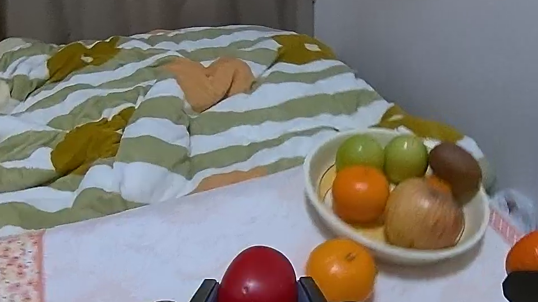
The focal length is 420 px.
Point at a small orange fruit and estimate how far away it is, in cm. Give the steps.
Location: (342, 268)
Edge pixels: (322, 243), (366, 298)
Size in the image = sqrt((366 - 322)^2 + (298 - 243)^2) = 70 px
Physical size ≈ 5.7 cm
Depth = focal length * physical size / size in the image = 420 * 5.7 / 70 = 34.2 cm
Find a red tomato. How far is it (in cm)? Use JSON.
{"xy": [258, 288], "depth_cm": 14.5}
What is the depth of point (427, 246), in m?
0.342
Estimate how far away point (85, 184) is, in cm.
64.8
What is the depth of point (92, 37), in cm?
133.4
